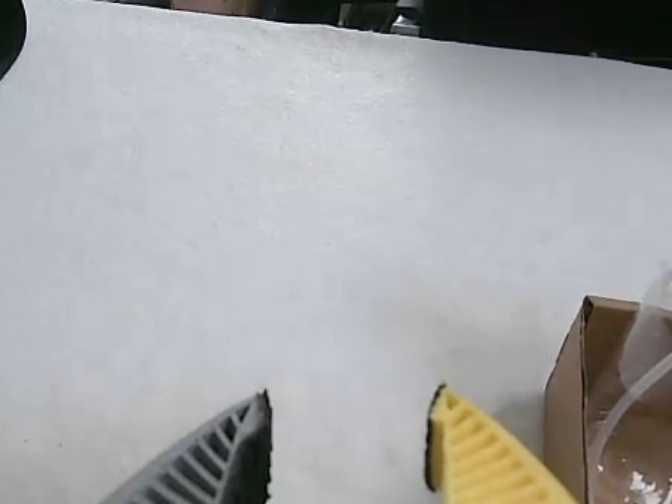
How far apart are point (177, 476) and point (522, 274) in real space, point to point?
about 249mm

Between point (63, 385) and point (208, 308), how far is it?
about 68mm

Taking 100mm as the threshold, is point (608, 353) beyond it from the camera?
yes

